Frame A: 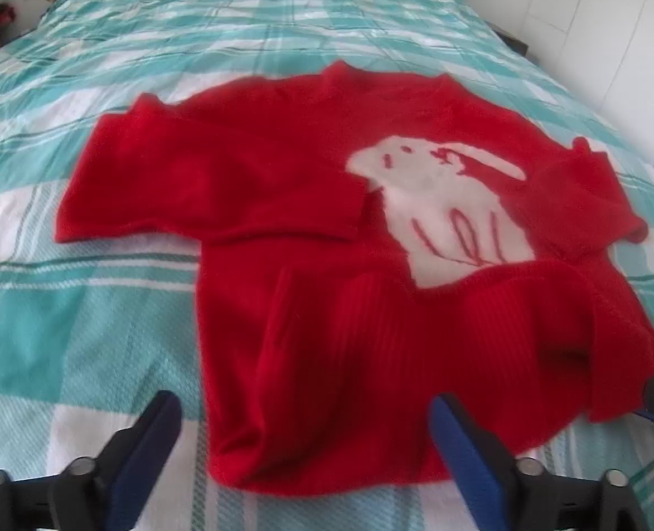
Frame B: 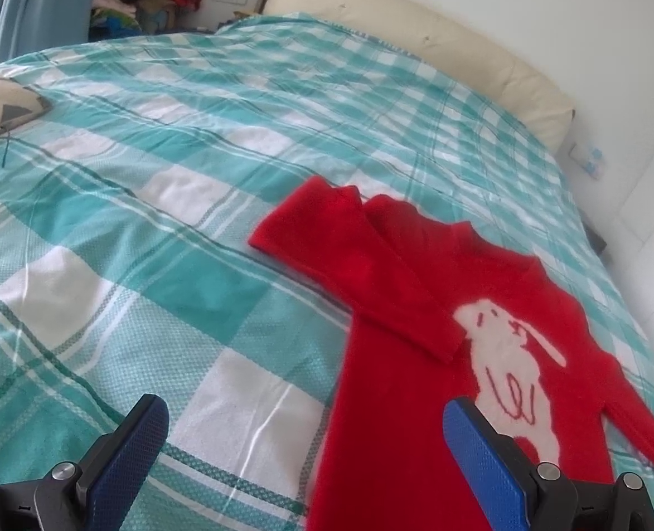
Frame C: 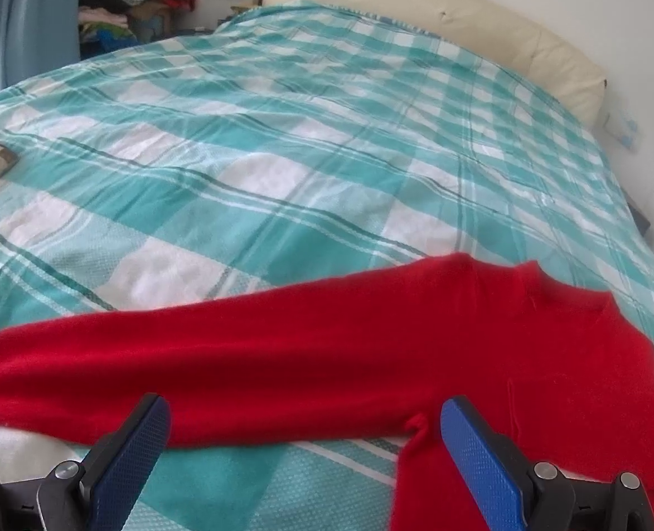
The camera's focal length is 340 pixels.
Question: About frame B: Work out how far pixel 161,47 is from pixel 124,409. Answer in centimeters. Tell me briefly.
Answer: Looks like 105.1 cm.

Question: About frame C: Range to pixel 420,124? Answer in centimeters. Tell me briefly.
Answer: It's 66.9 cm away.

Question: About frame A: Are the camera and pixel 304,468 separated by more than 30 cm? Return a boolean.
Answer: False

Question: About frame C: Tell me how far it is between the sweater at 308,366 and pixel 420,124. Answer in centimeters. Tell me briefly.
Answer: Roughly 62.7 cm.

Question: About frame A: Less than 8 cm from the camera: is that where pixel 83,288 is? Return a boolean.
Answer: False

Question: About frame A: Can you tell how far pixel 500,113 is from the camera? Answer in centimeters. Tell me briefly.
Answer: The camera is 32.5 cm from pixel 500,113.

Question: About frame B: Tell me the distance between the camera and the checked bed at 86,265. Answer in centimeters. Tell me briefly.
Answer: About 20.8 cm from the camera.

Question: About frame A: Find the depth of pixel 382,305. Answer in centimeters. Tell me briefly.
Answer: I'd say 14.4 cm.

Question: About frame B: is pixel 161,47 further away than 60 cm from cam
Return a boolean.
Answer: True

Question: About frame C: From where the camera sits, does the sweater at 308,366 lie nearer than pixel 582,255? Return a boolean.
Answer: True

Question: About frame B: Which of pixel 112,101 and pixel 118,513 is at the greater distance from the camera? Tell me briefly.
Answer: I think pixel 112,101.

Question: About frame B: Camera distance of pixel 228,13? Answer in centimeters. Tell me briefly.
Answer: 157.2 cm, roughly.

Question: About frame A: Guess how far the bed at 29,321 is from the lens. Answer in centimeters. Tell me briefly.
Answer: About 13.9 cm.

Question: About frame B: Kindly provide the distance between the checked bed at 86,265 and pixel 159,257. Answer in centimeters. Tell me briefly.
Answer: 5.8 cm or so.

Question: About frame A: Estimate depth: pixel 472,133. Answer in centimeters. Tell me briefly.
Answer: Roughly 30.4 cm.

